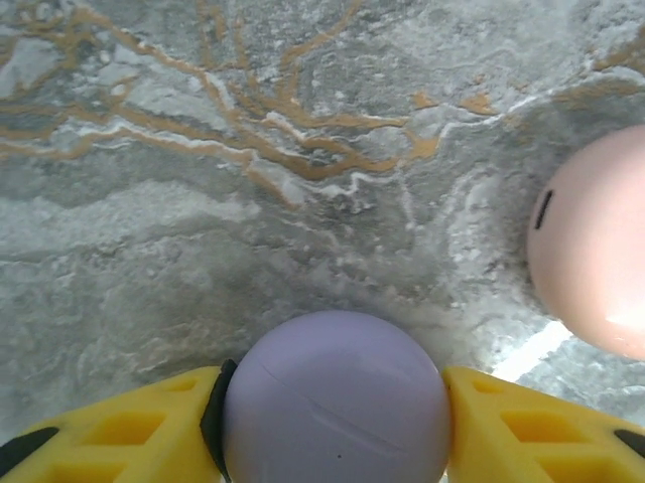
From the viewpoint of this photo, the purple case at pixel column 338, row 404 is 0.073 meters away.
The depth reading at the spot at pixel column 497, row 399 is 0.073 meters.
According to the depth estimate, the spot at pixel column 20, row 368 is 0.093 meters from the camera.
